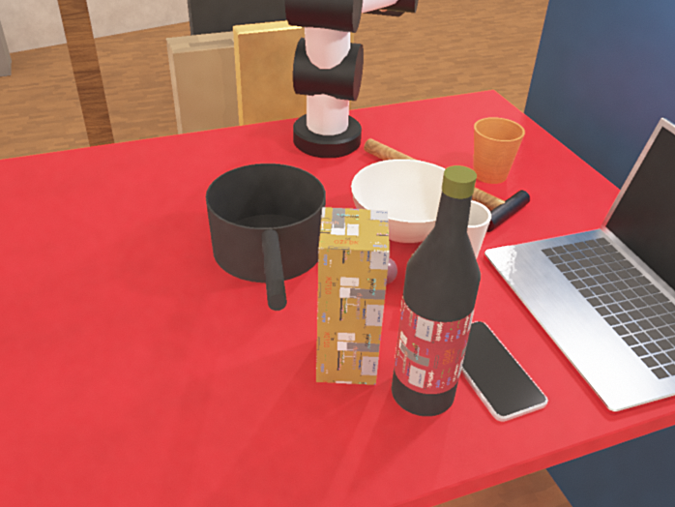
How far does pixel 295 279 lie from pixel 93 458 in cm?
36.1

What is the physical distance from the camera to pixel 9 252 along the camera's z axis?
3.205 feet

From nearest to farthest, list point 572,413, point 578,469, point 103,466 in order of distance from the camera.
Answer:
point 103,466 → point 572,413 → point 578,469

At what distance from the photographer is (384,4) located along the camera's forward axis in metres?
1.22

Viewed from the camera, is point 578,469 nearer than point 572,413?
No

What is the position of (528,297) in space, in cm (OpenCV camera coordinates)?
(26.1, 6.0, 91.8)

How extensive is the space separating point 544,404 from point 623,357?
0.14 metres

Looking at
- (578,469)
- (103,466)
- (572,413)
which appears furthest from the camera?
(578,469)

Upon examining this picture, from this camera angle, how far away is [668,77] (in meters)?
1.15

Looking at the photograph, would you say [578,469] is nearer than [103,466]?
No

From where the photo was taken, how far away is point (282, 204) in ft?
3.45

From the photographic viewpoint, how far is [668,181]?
0.94 m

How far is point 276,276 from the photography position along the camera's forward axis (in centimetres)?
77.2

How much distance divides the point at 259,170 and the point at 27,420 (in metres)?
0.47

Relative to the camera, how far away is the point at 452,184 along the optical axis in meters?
0.60

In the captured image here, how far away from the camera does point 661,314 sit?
0.90 meters

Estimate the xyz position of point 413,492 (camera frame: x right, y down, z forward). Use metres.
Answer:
(0.078, 0.246, 0.692)

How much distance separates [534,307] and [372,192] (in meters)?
0.32

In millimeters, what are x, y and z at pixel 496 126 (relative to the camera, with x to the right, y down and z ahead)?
(278, -222, 1172)

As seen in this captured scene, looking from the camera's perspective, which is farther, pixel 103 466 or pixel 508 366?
pixel 508 366

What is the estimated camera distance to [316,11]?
3.367 feet

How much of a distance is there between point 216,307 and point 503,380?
38.3 centimetres

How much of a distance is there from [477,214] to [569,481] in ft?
3.40
